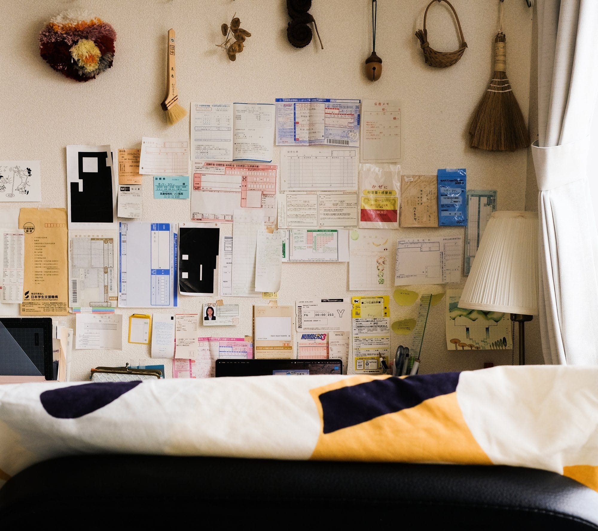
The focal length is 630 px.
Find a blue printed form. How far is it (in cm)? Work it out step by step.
Position in the image: (317, 122)
Endpoints: (276, 121), (358, 122)
Span in pixels = √((358 − 276)² + (122 − 121)²) = 82 px
Real span ≈ 18.8 cm
Distance = focal length × real span ÷ span in pixels = 630 × 18.8 ÷ 82 = 144.4 cm
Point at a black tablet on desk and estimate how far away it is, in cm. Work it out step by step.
Position in the image: (277, 367)
Endpoints: (216, 368), (341, 367)
Span in pixels = √((341 − 216)² + (368 − 367)²) = 125 px
Real span ≈ 28.3 cm
Distance = focal length × real span ÷ span in pixels = 630 × 28.3 ÷ 125 = 142.6 cm
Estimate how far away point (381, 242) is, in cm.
146.3
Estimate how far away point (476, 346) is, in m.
1.459
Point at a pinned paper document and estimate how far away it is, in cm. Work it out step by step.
Position in the image: (232, 190)
Endpoints: (191, 192), (275, 188)
Span in pixels = √((275 − 191)² + (192 − 188)²) = 84 px
Real span ≈ 19.3 cm
Distance = focal length × real span ÷ span in pixels = 630 × 19.3 ÷ 84 = 144.8 cm
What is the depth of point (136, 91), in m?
1.427
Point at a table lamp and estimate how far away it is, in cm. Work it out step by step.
Position in the image: (506, 269)
Endpoints: (510, 212), (519, 364)
Span in pixels = √((519 − 510)² + (364 − 212)²) = 152 px
Real span ≈ 30.2 cm
Distance = focal length × real span ÷ span in pixels = 630 × 30.2 ÷ 152 = 125.2 cm
